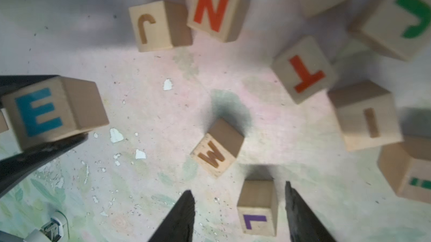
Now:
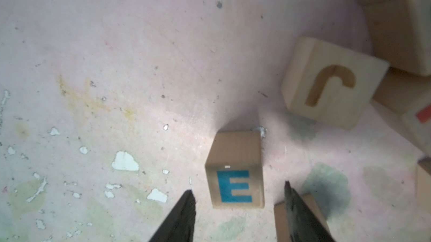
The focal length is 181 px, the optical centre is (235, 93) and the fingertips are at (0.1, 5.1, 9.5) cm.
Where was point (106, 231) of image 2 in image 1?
[126, 194]
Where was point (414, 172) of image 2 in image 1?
[274, 69]
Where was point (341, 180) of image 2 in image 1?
[233, 97]
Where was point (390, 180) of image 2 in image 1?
[266, 83]
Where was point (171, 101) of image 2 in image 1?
[119, 84]
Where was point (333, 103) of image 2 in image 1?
[153, 35]
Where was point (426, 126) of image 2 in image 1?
[204, 24]
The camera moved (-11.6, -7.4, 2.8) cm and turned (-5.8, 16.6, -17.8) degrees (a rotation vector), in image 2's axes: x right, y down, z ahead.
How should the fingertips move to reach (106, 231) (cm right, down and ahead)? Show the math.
Match in image 1: (126, 194)
Lens distortion: small
Without the rotation = (126, 194) rotated by (5.8, -16.6, 17.8) degrees = (13, 141)
Disparity in x = 13 - 106 = -93 px
Pixels from centre = 13 - 235 = -222 px
Depth = (focal length * move right - pixels from centre * move ahead) / disparity = (181 * (-11.6) - (-222) * 2.8) / (-93) = (-2099.6 - (-621.6)) / (-93) = -1478 / (-93) = 15.9 cm
Right of the camera ~ -11.4 cm
Down from the camera ~ 11.4 cm
Offset = (right, down, depth) - fingertips = (-11.4, 11.4, 15.9) - (0.1, 5.1, 9.5) = (-11.5, 6.3, 6.4) cm
Between the fingers? no
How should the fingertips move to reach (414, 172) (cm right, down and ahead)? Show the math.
Match in image 1: (274, 69)
Lens distortion: small
Without the rotation = (274, 69) rotated by (5.8, -16.6, 17.8) degrees = (230, 56)
Disparity in x = 230 - 414 = -184 px
Pixels from centre = 230 - 235 = -5 px
Depth = (focal length * move right - pixels from centre * move ahead) / disparity = (181 * (-11.6) - (-5) * 2.8) / (-184) = (-2099.6 - (-14)) / (-184) = -2085.6 / (-184) = 11.3 cm
Right of the camera ~ 11.3 cm
Down from the camera ~ 4.7 cm
Offset = (right, down, depth) - fingertips = (11.3, 4.7, 11.3) - (0.1, 5.1, 9.5) = (11.2, -0.4, 1.8) cm
Between the fingers? no
